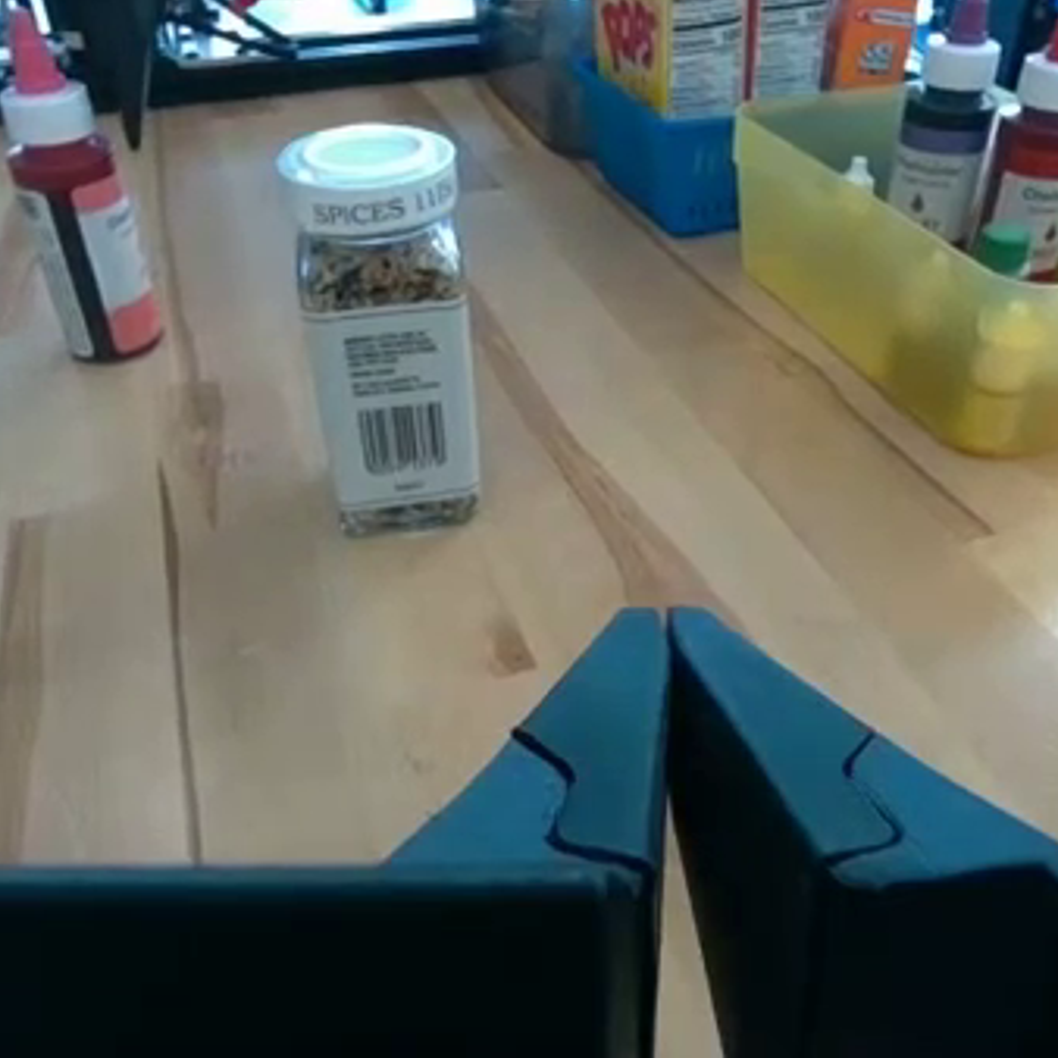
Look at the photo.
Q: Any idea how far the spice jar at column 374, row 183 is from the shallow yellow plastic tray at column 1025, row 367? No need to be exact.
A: 8in
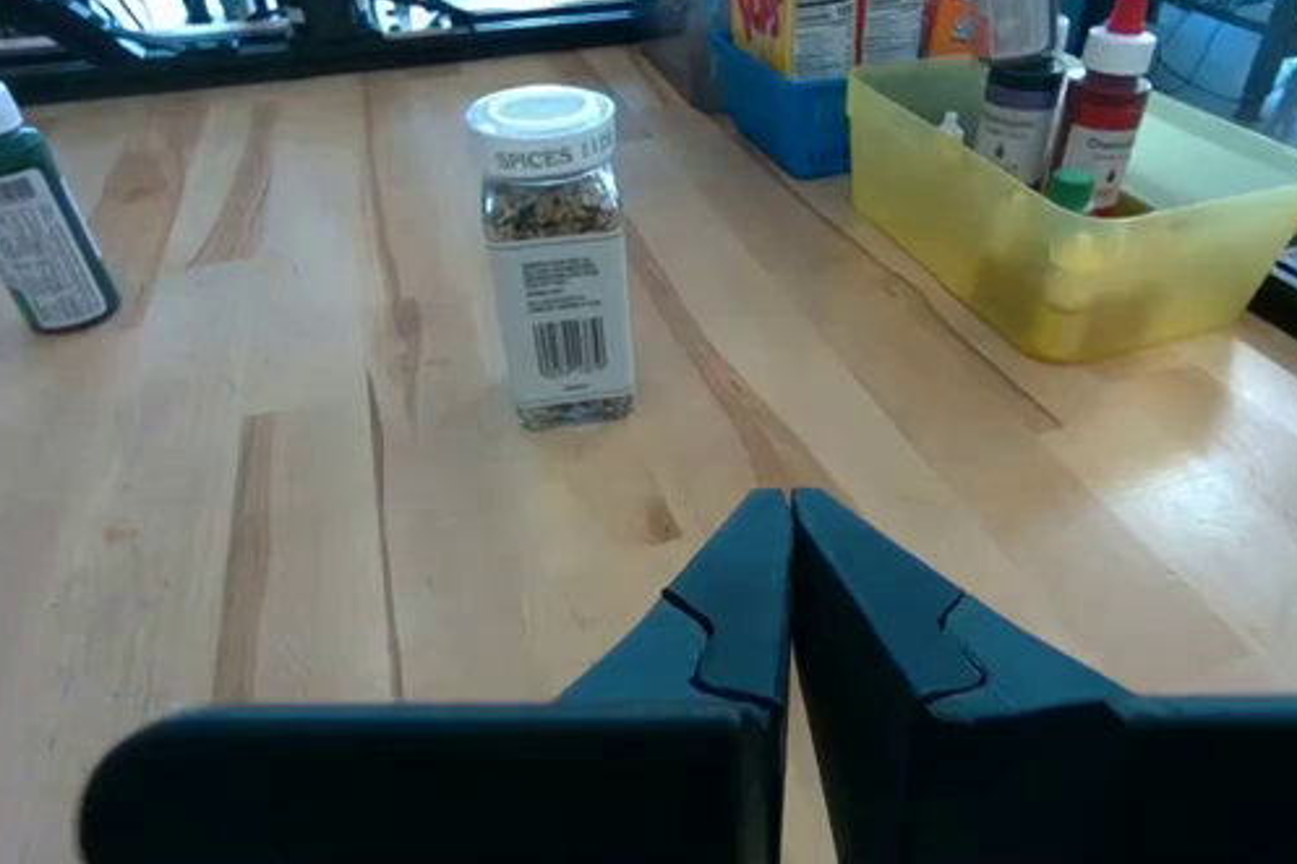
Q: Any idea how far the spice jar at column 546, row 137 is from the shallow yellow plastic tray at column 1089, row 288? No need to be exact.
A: 8in
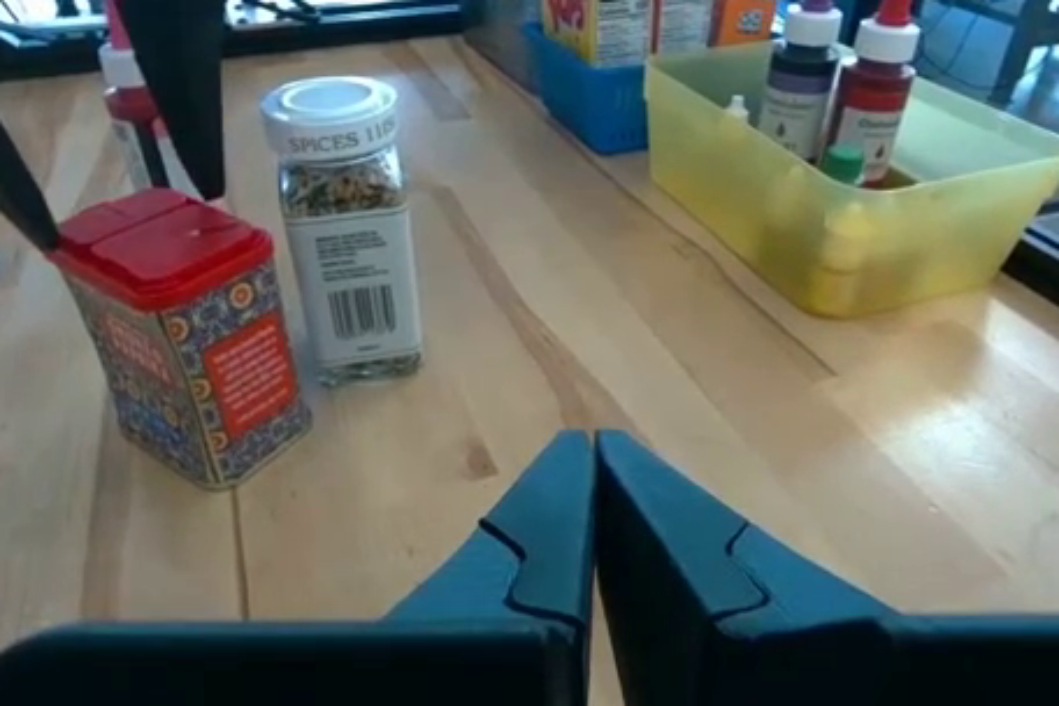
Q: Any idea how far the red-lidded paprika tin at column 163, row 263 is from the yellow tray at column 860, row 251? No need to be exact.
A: 10in
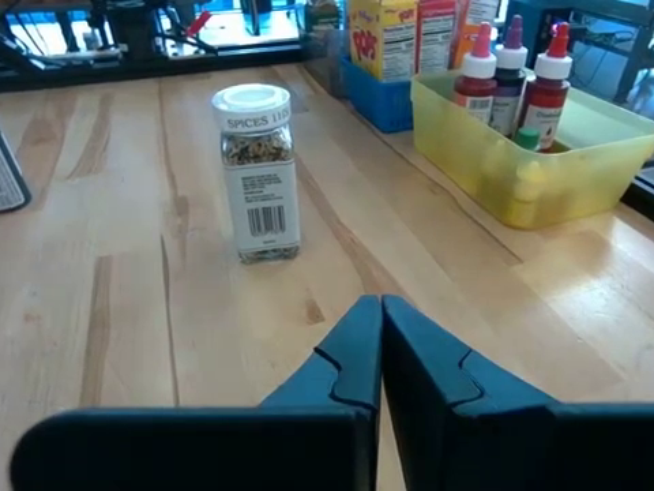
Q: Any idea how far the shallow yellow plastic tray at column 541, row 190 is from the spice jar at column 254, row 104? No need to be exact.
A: 8in
